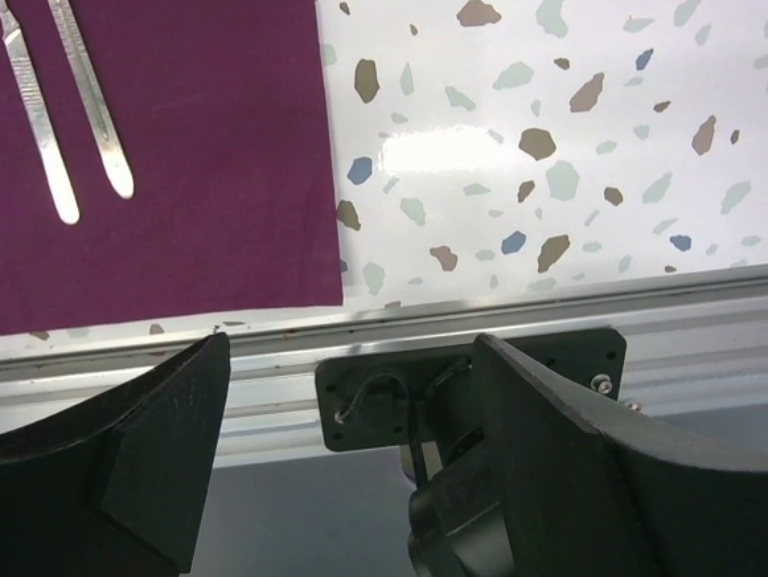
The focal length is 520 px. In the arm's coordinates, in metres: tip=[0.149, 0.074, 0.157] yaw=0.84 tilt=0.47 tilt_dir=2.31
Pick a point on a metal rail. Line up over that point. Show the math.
Metal rail: at (451, 336)
Spot straight below the gripper: (339, 210)
Error right in the image ≈ 0.070 m
Error up in the image ≈ -0.085 m
Image right, in the arm's axes = (cos(yaw), sin(yaw)) = (cos(0.84), sin(0.84)) = (0.667, 0.745)
Image up, in the arm's axes = (-sin(yaw), cos(yaw)) = (-0.745, 0.667)
Move = error right × image right + error up × image up = 0.070 × (0.667, 0.745) + (-0.085) × (-0.745, 0.667) = (0.110, -0.005) m
Target = tip + move = (0.149, 0.074) + (0.110, -0.005) = (0.259, 0.069) m
Length of the move = √(0.110² + (-0.005)²) = 0.110 m
Lined up to begin with (within 0.02 m)? 0.110 ≥ 0.02, so no
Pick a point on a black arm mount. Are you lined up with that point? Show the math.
Black arm mount: at (398, 402)
Spot straight below the gripper: (339, 210)
Error right in the image ≈ 0.038 m
Error up in the image ≈ -0.131 m
Image right, in the arm's axes = (cos(yaw), sin(yaw)) = (cos(0.84), sin(0.84)) = (0.667, 0.745)
Image up, in the arm's axes = (-sin(yaw), cos(yaw)) = (-0.745, 0.667)
Move = error right × image right + error up × image up = 0.038 × (0.667, 0.745) + (-0.131) × (-0.745, 0.667) = (0.123, -0.059) m
Target = tip + move = (0.149, 0.074) + (0.123, -0.059) = (0.272, 0.015) m
Length of the move = √(0.123² + (-0.059)²) = 0.136 m
Lined up (within 0.02 m)? 0.136 ≥ 0.02, so no
